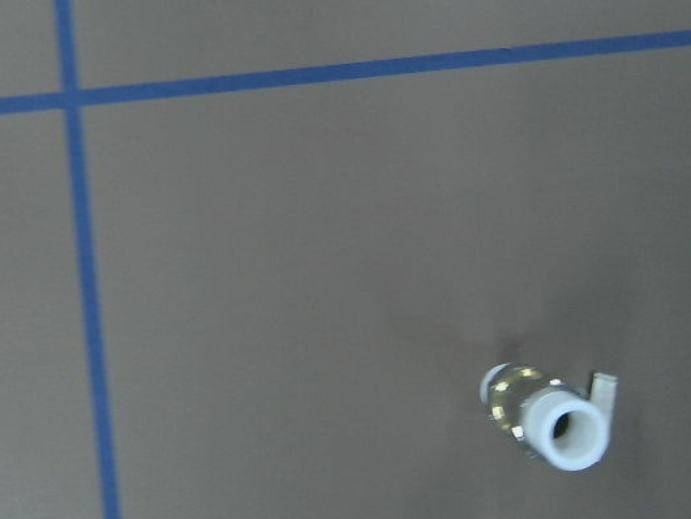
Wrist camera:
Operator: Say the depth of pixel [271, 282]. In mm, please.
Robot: About 391 millimeters
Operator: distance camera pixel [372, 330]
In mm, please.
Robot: About 395 millimeters
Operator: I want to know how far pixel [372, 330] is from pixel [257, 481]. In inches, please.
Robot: About 4.8 inches
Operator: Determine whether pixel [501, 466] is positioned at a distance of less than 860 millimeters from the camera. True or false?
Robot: True
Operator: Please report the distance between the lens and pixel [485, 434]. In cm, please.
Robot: About 40.0 centimeters
